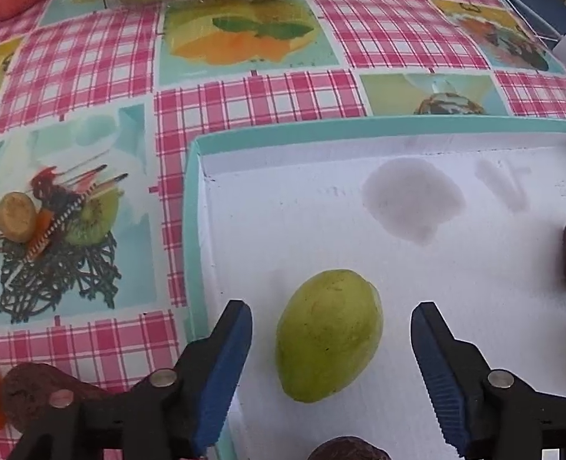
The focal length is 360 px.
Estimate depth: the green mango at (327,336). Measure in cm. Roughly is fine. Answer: I'd estimate 12 cm.
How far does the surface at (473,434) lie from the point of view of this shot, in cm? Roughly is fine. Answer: 6 cm from the camera.
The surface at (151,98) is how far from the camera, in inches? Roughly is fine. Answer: It's 8 in away.
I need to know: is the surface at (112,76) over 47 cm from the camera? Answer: no
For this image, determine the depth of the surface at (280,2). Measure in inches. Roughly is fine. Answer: About 10 in.
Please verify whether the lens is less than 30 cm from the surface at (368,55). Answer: yes
